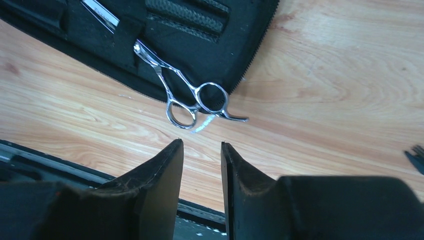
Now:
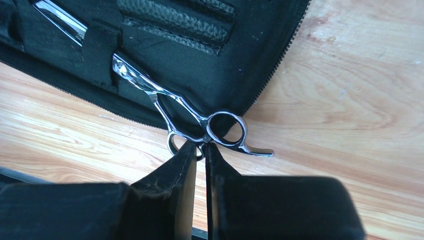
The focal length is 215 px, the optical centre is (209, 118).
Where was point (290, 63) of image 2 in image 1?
[270, 49]
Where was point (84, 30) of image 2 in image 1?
[117, 22]
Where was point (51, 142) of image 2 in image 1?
[74, 121]
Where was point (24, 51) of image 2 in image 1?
[66, 39]
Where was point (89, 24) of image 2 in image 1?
[121, 18]
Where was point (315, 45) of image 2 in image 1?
[287, 35]
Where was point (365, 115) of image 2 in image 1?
[327, 90]
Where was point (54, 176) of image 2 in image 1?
[72, 154]
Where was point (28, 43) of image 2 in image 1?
[70, 33]
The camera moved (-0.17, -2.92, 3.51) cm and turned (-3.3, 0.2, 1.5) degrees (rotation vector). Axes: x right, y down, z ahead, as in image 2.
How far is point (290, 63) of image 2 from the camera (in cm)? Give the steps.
Same point in image 1: (270, 49)
Lens distortion: small
With the camera's turn undone = (270, 49) rotated by (3.3, -0.2, -1.5) degrees = (268, 34)
Disparity in y = 34 - 63 = -29 px
Pixels from centre = 34 - 118 = -84 px
Depth = (focal length * move down - pixels from centre * move ahead) / disparity = (215 * (-2.92) - (-84) * 3.51) / (-29) = (-627.8 - (-294.84)) / (-29) = -332.96 / (-29) = 11.5 cm
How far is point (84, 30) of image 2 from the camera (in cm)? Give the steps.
Same point in image 1: (117, 22)
Lens distortion: small
With the camera's turn undone = (117, 22) rotated by (3.3, -0.2, -1.5) degrees = (111, 9)
Disparity in x = 111 - 84 = 27 px
Pixels from centre = 111 - 209 = -98 px
Depth = (focal length * move right - pixels from centre * move ahead) / disparity = (215 * (-0.17) - (-98) * 3.51) / 27 = (-36.55 - (-343.98)) / 27 = 307.43 / 27 = 11.4 cm
